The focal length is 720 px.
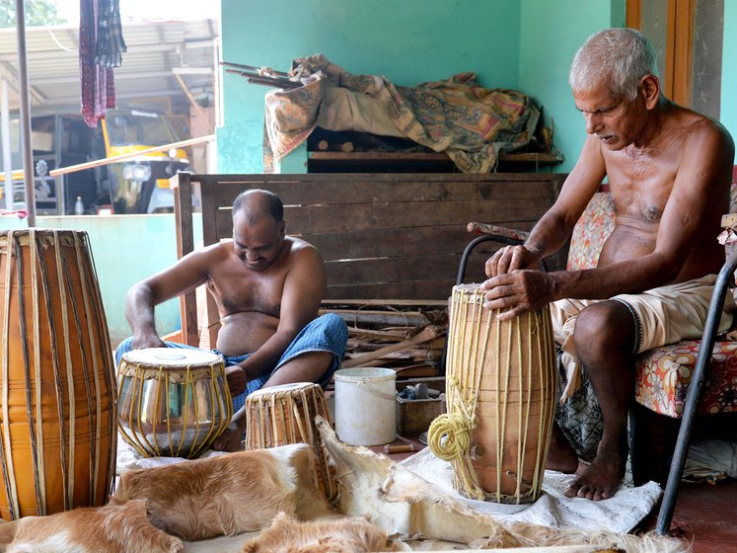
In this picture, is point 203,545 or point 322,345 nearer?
point 203,545

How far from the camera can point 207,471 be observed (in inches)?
76.3

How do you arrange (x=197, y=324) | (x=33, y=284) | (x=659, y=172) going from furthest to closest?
(x=197, y=324) → (x=659, y=172) → (x=33, y=284)

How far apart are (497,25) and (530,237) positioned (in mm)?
3465

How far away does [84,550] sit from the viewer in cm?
154

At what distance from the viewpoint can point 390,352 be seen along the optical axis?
410cm

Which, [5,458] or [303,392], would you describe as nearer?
[5,458]

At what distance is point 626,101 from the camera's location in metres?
2.63

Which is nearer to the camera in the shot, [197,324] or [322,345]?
[322,345]

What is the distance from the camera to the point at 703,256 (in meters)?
2.77

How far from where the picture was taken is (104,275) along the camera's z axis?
297 inches

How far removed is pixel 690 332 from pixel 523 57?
3.95 m

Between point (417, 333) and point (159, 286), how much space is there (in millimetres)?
1525

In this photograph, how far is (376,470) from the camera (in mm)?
2081

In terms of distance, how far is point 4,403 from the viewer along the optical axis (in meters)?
1.51

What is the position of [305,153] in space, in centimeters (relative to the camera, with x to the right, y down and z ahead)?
(-46, -90, 524)

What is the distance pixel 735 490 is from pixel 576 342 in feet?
2.71

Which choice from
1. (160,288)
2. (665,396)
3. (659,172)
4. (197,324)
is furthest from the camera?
(197,324)

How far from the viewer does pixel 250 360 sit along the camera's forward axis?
3198 mm

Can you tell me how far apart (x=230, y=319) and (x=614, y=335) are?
2.01 m

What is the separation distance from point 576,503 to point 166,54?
9.31 m

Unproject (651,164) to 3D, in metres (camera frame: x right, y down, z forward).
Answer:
(1.09, -0.43, 2.78)

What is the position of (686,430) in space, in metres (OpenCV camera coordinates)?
(0.91, 0.44, 2.07)
